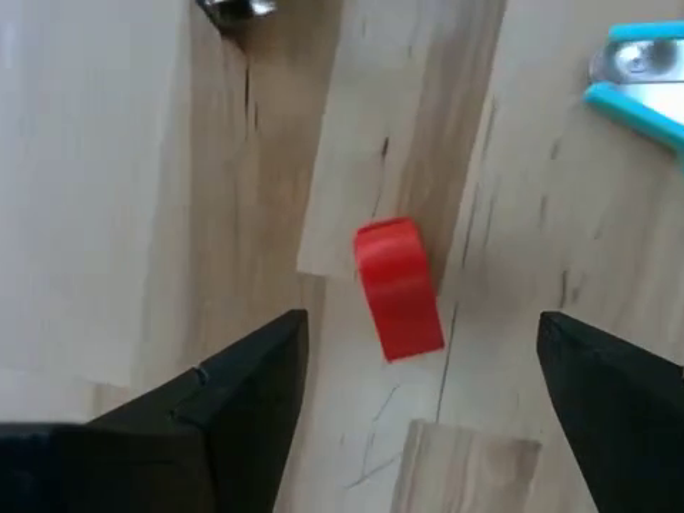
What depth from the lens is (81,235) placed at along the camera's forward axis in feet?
0.470

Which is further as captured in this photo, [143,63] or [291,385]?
[143,63]

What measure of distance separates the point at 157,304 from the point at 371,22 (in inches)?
4.08

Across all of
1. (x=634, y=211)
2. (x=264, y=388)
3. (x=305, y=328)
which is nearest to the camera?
(x=264, y=388)

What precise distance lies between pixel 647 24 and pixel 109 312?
171 millimetres

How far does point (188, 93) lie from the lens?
0.442 ft

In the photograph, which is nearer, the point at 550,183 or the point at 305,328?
the point at 305,328

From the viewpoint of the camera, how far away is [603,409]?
76 mm

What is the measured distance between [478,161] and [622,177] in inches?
1.71

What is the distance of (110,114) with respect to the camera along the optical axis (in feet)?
0.450

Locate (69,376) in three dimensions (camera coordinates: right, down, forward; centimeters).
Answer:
(-8.5, 3.8, 15.1)

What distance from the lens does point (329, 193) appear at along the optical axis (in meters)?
0.136

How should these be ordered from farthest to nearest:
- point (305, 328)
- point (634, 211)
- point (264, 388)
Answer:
point (634, 211) → point (305, 328) → point (264, 388)

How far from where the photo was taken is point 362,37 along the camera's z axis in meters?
0.129

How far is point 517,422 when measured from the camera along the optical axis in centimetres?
14.3

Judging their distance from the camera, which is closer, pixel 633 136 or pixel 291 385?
pixel 291 385

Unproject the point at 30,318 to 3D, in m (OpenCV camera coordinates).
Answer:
(-0.095, 0.019, 0.148)

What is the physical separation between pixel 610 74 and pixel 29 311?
18.2 cm

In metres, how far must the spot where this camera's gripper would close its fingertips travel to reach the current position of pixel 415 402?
0.045

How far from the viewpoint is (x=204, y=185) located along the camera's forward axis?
0.454 ft

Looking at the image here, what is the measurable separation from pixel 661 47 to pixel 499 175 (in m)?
0.052

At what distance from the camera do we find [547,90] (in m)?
0.127

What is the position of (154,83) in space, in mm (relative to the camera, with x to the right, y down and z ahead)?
(-53, -49, 135)

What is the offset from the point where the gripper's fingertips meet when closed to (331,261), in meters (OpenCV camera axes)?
(-0.023, -0.018, 0.031)

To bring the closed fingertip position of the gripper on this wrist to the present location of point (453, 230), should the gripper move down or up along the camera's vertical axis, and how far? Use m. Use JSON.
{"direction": "up", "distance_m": 0.028}

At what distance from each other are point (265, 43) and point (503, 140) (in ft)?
0.239

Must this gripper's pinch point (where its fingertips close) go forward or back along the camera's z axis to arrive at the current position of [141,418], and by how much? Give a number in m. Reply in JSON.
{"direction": "back", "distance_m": 0.045}
